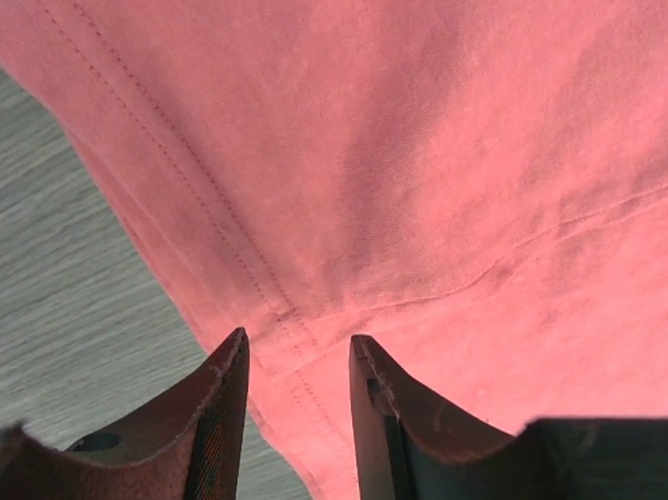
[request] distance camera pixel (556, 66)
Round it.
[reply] approximately 14 cm
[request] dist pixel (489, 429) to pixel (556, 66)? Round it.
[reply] approximately 10 cm
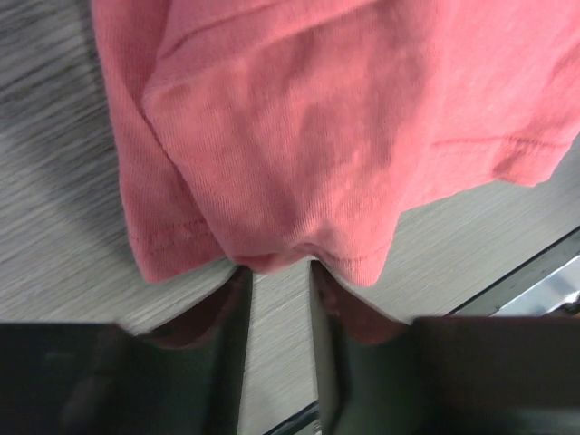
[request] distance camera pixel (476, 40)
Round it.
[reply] approximately 12 cm
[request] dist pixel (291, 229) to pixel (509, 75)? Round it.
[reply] approximately 11 cm
